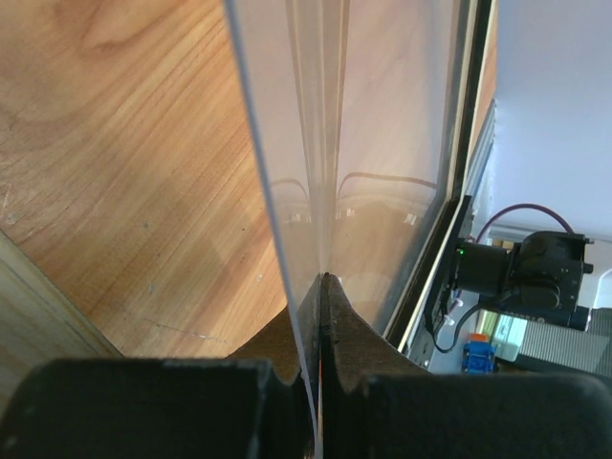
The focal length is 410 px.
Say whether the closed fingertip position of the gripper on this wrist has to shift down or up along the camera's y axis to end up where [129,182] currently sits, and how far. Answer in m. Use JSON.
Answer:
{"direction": "up", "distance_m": 0.032}

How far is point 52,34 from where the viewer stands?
9.4 centimetres

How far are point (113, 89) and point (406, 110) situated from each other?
239 millimetres

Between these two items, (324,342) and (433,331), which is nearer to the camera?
(324,342)

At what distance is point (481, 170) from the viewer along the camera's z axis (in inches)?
25.50

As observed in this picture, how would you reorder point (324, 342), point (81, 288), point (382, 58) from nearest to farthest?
point (324, 342) → point (81, 288) → point (382, 58)

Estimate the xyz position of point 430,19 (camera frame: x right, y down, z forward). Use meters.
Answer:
(0.097, -0.162, 0.315)

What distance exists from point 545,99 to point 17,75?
71.3cm

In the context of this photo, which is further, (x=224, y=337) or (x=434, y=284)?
(x=434, y=284)

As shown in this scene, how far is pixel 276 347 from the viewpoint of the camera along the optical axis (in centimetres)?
8.3

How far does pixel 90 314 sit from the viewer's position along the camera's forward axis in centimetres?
11.3

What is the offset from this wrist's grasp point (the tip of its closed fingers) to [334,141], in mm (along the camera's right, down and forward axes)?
(10, -65, 67)

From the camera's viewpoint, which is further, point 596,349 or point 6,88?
point 596,349

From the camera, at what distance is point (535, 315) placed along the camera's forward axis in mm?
466

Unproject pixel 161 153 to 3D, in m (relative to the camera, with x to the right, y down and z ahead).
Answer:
(-0.043, -0.022, 0.124)

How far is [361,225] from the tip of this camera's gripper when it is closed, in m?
0.121

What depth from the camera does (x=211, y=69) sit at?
0.445ft

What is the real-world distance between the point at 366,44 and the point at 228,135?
0.124 meters

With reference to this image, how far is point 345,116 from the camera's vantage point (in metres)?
0.223

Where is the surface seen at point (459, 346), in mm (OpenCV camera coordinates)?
(269, 205, 708)

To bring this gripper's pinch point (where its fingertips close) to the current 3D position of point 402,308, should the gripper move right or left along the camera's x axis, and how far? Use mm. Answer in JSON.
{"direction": "right", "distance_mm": 79}

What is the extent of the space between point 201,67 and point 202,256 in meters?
0.062

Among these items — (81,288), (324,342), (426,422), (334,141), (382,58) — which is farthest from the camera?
(382,58)

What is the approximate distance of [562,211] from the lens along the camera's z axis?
76.5 centimetres

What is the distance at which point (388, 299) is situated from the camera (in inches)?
13.12

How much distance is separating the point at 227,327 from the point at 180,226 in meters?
0.050

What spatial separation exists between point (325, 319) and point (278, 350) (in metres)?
0.021
